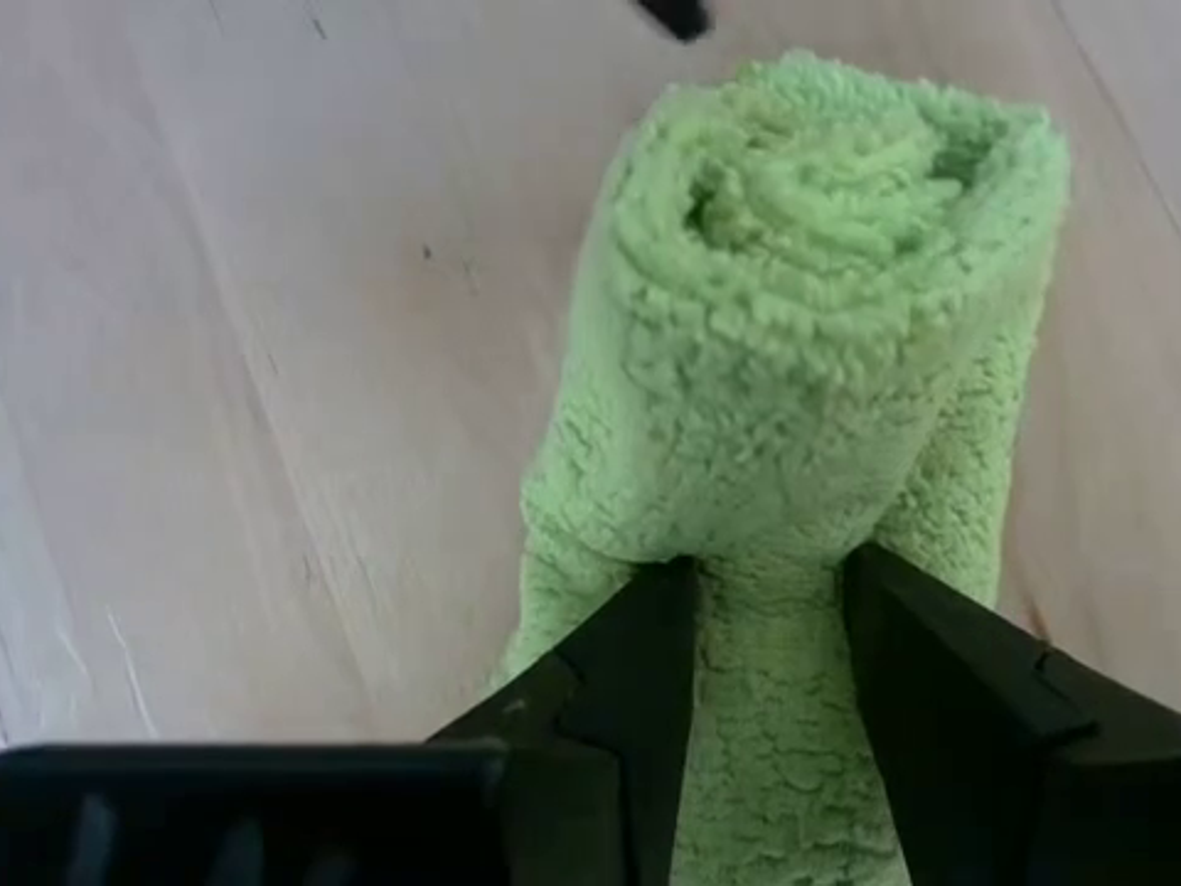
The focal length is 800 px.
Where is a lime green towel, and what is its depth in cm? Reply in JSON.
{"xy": [800, 370], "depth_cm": 8.1}
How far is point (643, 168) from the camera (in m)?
0.087
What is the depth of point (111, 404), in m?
0.127
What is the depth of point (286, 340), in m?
0.123
